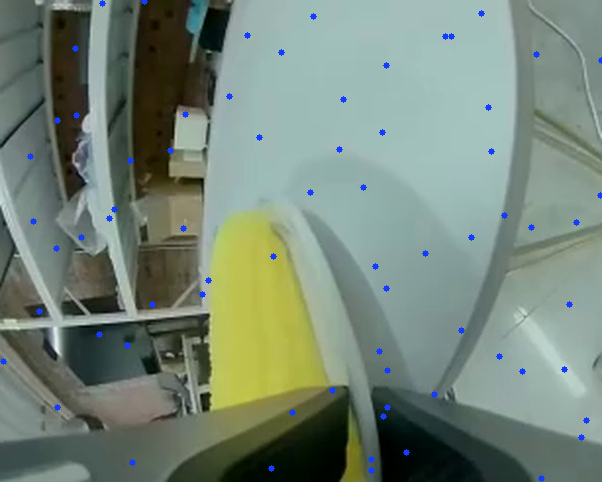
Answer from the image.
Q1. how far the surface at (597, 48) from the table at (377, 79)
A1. approximately 69.1 centimetres

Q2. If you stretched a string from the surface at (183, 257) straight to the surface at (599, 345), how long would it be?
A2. approximately 221.8 centimetres

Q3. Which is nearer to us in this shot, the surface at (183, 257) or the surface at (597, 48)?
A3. the surface at (597, 48)

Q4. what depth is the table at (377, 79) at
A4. approximately 9.8 centimetres

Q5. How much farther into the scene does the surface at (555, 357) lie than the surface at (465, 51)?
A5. approximately 41.7 centimetres

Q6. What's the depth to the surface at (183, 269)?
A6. approximately 216.6 centimetres

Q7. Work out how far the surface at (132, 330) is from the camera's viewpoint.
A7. approximately 192.9 centimetres

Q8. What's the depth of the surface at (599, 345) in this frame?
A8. approximately 39.3 centimetres

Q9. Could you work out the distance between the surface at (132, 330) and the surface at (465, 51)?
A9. approximately 231.8 centimetres

